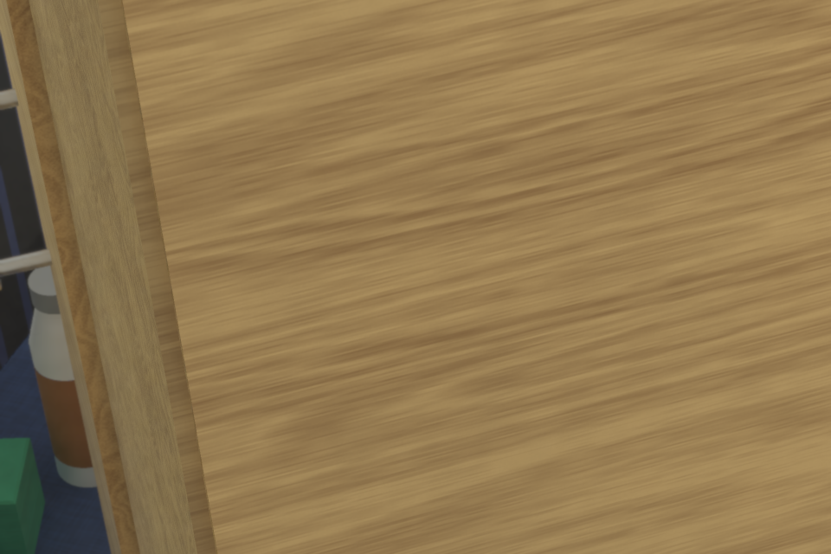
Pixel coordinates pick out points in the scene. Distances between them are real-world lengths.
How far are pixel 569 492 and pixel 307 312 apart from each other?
128 millimetres

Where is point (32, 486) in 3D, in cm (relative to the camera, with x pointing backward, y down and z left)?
(-129.3, 11.5, 21.0)

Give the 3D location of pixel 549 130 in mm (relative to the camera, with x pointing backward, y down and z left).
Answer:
(-681, -42, -39)

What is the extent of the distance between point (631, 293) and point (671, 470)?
0.080 metres

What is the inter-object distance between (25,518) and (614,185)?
652mm

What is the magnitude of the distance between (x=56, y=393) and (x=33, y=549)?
0.086 m

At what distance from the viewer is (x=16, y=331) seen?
1.610 metres

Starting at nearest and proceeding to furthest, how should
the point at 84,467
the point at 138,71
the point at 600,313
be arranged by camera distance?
the point at 138,71 → the point at 600,313 → the point at 84,467

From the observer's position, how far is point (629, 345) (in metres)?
0.741

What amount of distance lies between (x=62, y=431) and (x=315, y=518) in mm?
588

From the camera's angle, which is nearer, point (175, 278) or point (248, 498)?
point (175, 278)

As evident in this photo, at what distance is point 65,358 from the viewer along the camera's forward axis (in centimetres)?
127.3

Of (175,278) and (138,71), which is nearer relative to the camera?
(138,71)

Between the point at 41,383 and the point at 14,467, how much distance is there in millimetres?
50

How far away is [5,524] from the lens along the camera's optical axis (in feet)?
4.136

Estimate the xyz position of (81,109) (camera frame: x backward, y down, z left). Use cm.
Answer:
(-76.0, -5.4, 10.7)

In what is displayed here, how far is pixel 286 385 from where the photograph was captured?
2.322 ft

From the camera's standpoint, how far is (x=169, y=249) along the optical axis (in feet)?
2.181

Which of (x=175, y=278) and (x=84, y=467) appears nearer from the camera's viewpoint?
(x=175, y=278)

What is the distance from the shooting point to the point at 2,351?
1.596 m

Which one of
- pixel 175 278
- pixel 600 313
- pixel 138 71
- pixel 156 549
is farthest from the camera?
pixel 156 549

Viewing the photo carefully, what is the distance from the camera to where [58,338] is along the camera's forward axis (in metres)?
1.269

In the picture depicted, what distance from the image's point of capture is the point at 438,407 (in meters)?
0.732
